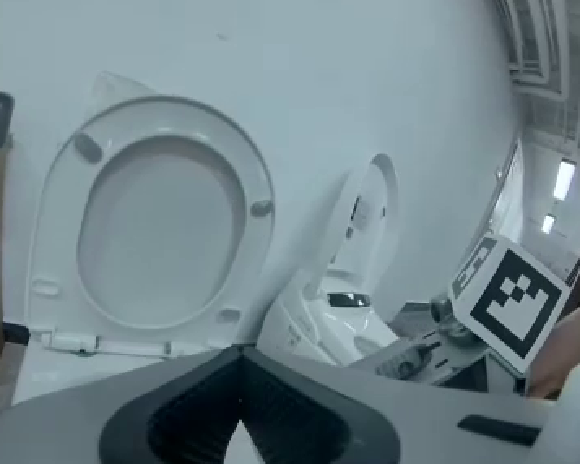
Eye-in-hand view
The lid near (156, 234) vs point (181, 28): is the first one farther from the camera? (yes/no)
No

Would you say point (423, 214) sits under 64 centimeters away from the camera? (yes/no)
No

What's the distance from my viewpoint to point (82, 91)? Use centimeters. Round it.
The camera is 37 centimeters from point (82, 91).

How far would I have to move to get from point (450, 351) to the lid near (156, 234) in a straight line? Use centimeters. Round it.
I'd say 37 centimeters.

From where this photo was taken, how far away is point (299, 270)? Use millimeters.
Looks like 889 millimeters.

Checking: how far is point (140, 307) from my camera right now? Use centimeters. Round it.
Its depth is about 33 centimeters.

